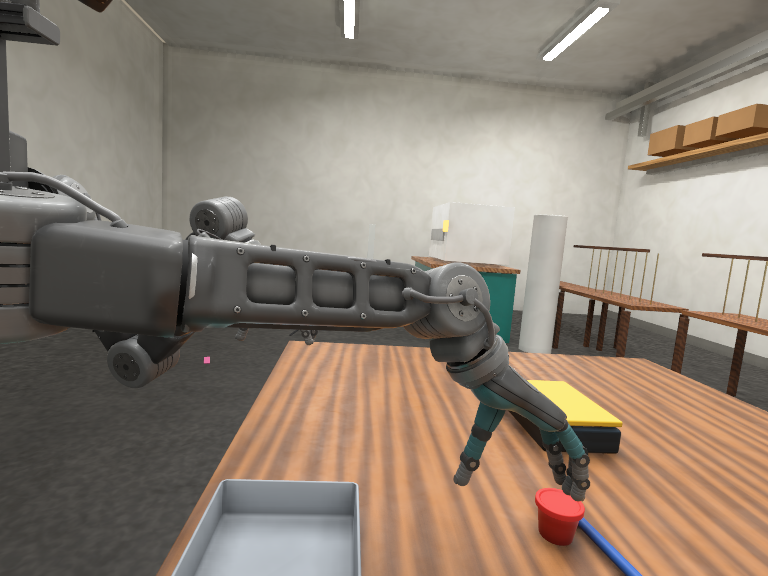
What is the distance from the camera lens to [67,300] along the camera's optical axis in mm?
271

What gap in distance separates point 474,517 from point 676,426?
73.0 centimetres

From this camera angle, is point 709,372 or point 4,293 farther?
point 709,372

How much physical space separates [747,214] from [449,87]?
464.9 cm

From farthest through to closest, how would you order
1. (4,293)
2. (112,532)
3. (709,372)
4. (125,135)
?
(125,135) → (709,372) → (112,532) → (4,293)

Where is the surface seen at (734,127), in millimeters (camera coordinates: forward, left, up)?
(5034, -4156, 1903)

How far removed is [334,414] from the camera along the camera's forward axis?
1.003m

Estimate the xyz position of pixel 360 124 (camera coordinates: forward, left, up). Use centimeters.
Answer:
(720.5, 39.9, 277.5)

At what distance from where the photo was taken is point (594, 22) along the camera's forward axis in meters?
4.926

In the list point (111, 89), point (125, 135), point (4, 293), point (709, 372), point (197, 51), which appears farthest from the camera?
point (197, 51)

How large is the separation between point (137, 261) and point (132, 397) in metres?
3.100

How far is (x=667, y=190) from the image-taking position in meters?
6.549

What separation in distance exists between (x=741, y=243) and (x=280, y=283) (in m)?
6.697

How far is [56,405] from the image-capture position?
104.75 inches

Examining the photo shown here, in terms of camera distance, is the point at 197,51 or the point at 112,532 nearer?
the point at 112,532

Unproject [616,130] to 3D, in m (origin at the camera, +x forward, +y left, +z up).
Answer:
(7.554, -4.137, 2.802)

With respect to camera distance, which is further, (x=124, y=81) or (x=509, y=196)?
(x=509, y=196)

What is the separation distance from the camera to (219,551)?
55.4 centimetres

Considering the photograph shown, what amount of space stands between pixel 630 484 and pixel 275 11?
20.944 feet

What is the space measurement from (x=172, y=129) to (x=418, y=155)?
410.6 cm

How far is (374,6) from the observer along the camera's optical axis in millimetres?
5174

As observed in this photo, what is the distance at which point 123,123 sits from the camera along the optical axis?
580.5cm

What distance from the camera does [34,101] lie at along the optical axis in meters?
4.189
